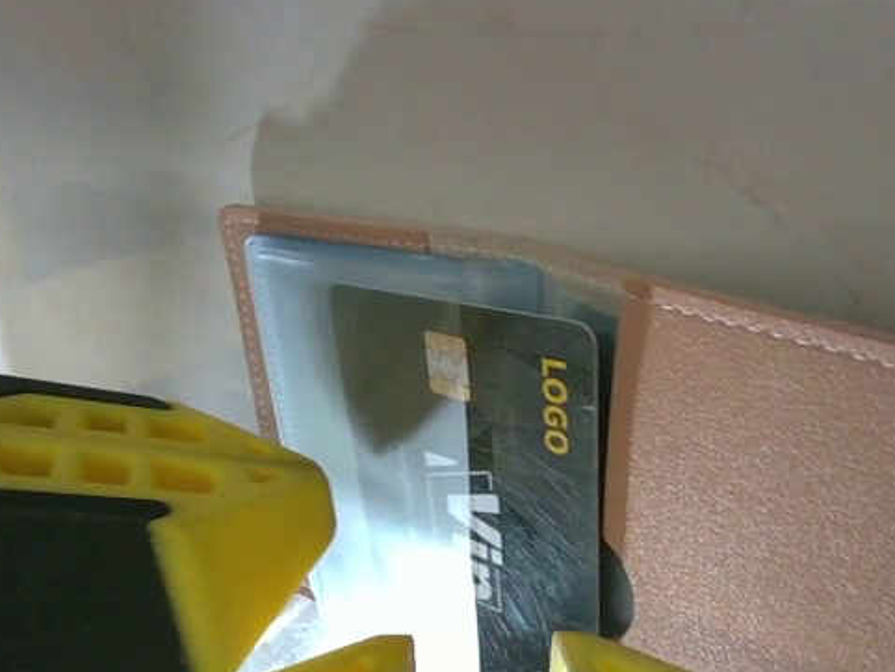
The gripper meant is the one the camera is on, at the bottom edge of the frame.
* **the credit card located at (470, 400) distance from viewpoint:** 11.9 cm.
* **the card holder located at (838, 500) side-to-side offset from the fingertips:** 4.3 cm right.
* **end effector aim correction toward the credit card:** 0.2 cm left; 2.0 cm up.
